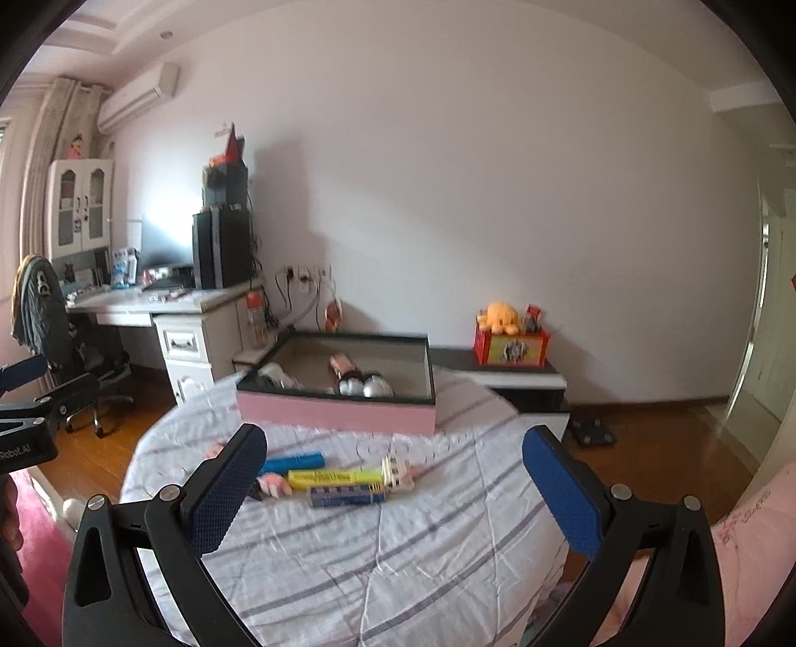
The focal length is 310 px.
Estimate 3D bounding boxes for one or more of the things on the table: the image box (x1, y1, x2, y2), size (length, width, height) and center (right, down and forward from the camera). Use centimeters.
1. white toy: [382, 453, 414, 491]; [3.1, 2.8, 2.2]; [-0.1, 16.0, 29.3] cm

